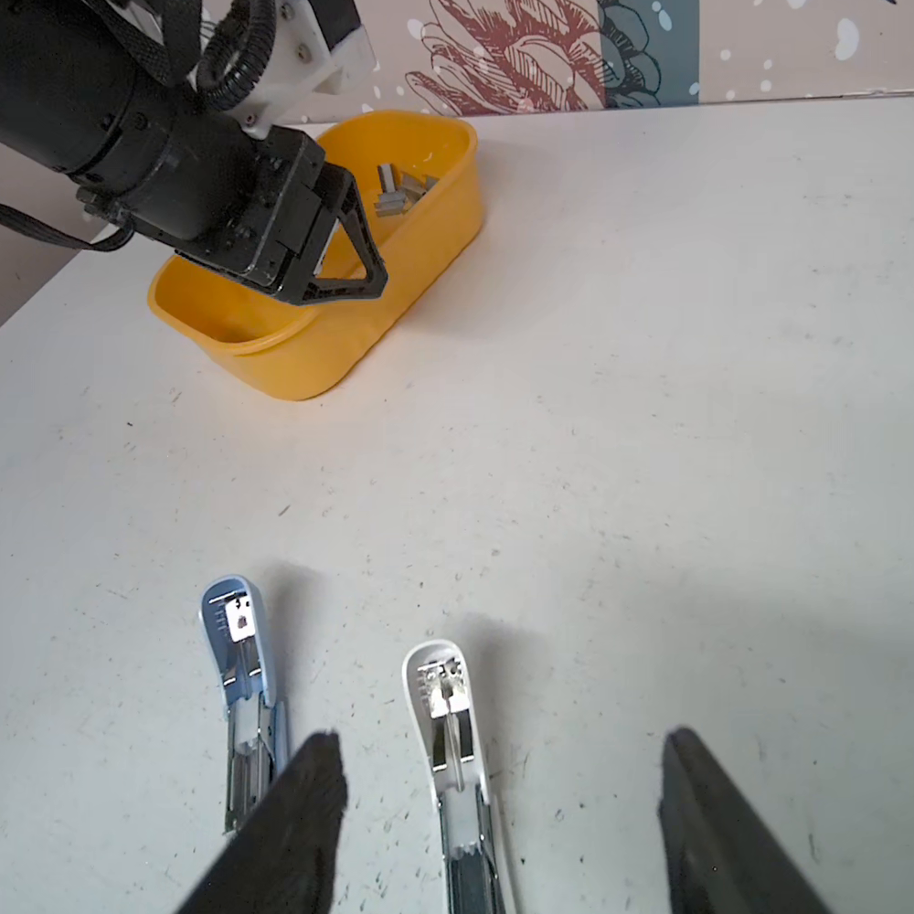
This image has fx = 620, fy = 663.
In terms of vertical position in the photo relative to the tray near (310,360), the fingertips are further down.
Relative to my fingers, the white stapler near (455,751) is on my left.
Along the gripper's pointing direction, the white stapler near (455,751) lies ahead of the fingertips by 11 cm.
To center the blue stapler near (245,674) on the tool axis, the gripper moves 12 cm to the left and 15 cm down.
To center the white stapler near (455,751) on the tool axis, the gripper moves 2 cm to the left and 15 cm down.
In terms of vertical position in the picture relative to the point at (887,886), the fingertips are further up.
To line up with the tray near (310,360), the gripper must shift left.
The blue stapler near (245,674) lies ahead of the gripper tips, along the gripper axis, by 14 cm.
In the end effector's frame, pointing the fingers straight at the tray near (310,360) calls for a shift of 12 cm to the left and 6 cm down.
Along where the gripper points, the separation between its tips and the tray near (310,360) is 30 cm.
